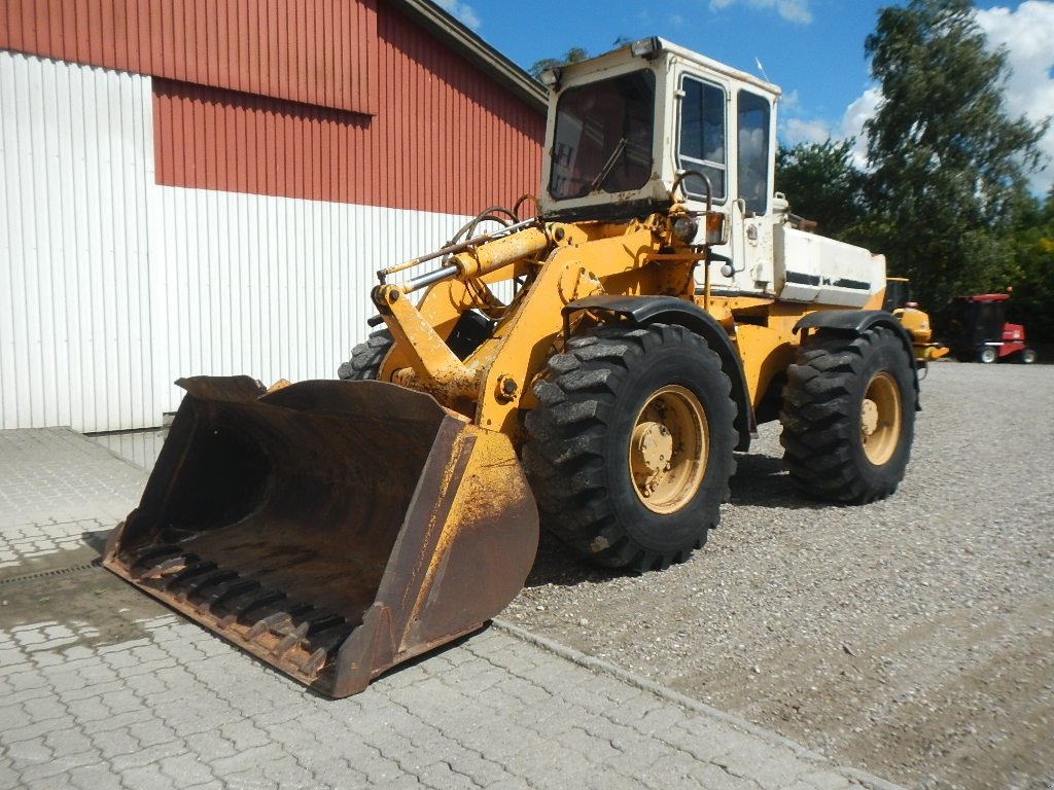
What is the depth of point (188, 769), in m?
2.959
